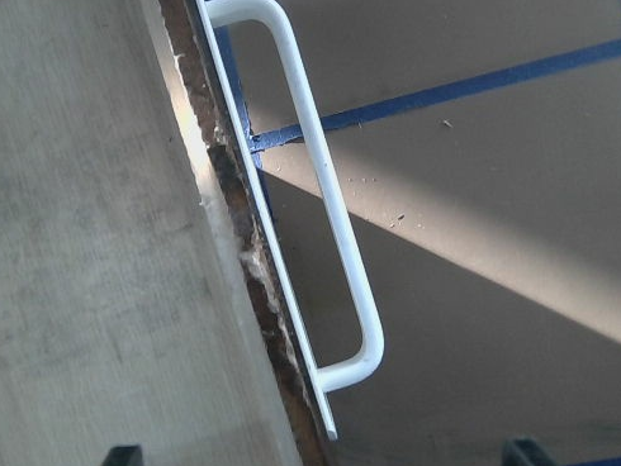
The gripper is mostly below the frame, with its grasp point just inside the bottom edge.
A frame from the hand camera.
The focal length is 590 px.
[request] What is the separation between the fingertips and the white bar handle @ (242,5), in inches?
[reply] About 6.6 in
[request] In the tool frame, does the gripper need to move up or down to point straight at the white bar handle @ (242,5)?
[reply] Up
